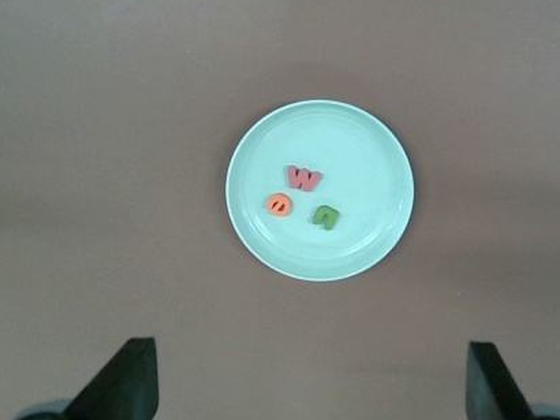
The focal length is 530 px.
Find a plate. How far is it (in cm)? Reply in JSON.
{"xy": [338, 226], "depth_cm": 59.2}
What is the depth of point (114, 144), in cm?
57.3
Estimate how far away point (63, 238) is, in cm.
59.3
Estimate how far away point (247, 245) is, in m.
0.574
